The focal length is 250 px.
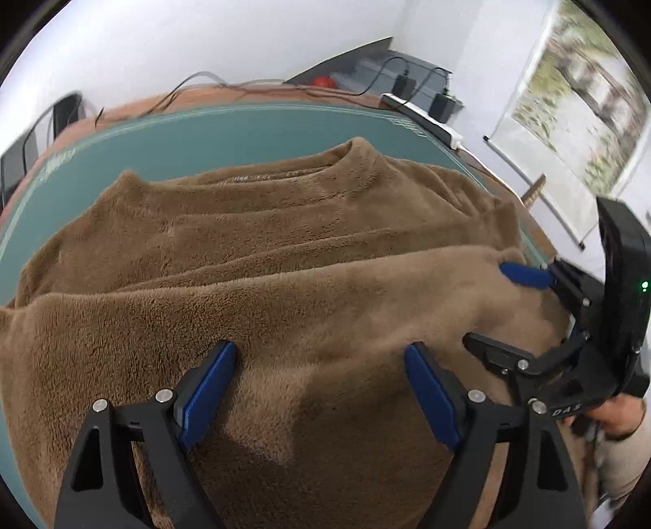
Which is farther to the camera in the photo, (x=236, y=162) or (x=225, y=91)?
(x=225, y=91)

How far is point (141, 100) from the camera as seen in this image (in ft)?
1.108

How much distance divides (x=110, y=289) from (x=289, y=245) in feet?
0.390

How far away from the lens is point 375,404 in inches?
3.80

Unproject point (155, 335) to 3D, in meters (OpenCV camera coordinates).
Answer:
(-0.074, 0.026, 0.093)

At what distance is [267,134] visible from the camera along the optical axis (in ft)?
0.899

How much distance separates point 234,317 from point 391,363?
0.239 ft

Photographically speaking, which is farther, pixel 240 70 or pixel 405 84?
pixel 240 70

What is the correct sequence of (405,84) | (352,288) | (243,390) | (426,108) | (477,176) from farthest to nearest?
(426,108) > (405,84) > (477,176) > (352,288) > (243,390)

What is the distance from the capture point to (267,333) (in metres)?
0.106

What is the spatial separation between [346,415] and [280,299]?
5.8 cm

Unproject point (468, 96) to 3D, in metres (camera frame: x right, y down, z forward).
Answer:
(0.876, -1.075, 0.993)

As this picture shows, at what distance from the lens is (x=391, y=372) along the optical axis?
0.103 m

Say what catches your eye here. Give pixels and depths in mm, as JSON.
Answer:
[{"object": "green table mat", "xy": [228, 134], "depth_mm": 260}, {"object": "brown fleece sweater", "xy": [261, 261], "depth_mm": 140}]

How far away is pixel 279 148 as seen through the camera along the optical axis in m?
0.256

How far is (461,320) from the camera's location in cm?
12.9

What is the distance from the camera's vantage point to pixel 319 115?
34.7 centimetres

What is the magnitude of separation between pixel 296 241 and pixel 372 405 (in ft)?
0.358
